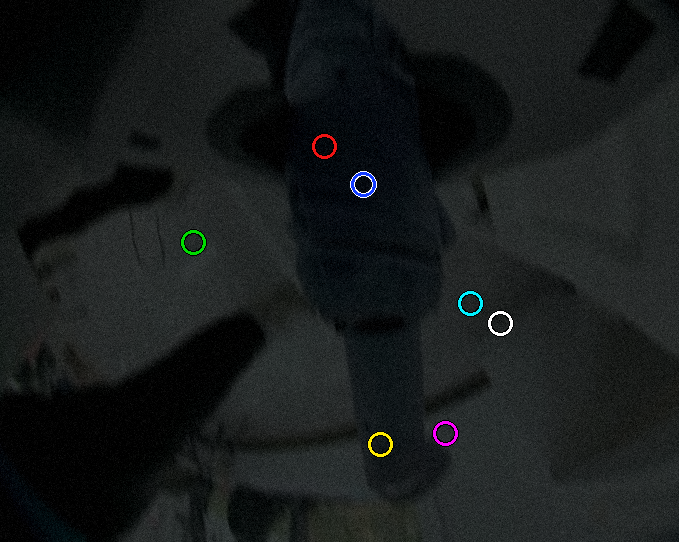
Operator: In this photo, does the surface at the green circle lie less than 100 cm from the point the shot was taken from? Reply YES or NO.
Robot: YES
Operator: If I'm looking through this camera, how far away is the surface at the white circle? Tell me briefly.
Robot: Roughly 63.4 cm.
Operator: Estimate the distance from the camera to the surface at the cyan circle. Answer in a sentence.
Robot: It's 59.1 cm away.
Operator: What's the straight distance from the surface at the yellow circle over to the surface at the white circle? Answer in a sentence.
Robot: My estimate is 91.4 cm.
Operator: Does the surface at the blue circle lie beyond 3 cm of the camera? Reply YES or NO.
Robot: YES
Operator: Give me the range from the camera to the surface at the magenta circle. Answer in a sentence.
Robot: The surface at the magenta circle sits about 64.5 cm away.
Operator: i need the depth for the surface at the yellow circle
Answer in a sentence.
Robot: That's 7.1 cm.
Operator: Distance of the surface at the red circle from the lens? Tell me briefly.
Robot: Looks like 6.2 cm.
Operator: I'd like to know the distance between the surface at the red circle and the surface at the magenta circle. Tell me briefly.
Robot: Around 117.9 cm, point to point.
